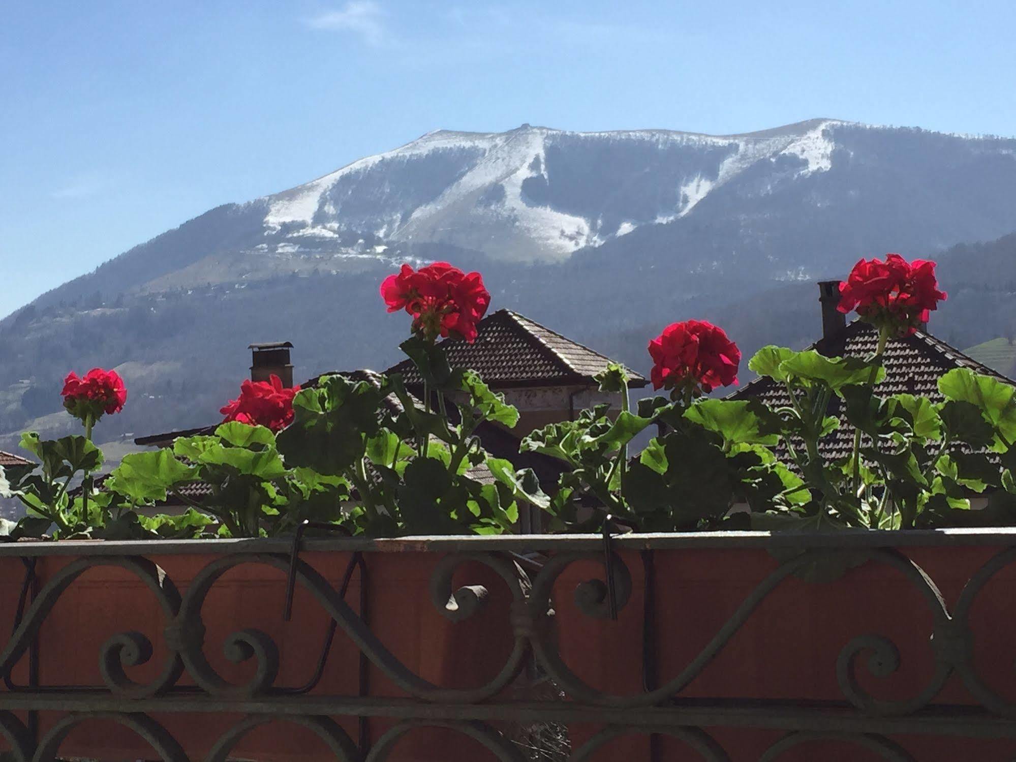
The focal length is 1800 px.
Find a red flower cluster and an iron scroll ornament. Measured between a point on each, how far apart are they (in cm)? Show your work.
Red flower cluster: at (438, 300), depth ≈ 167.5 cm
Iron scroll ornament: at (725, 634), depth ≈ 156.9 cm
Offset in the image plane ≈ 39.0 cm
Depth offset = 167.5 − 156.9 = 10.6 cm
Distance = √(offset in the image plane² + depth offset²) = √(39.0² + 10.6²) = 40.4 cm
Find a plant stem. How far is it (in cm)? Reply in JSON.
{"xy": [871, 388], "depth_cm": 162.8}
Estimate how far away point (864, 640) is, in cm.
156.3
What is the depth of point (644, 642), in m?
1.580
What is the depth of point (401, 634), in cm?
160.3
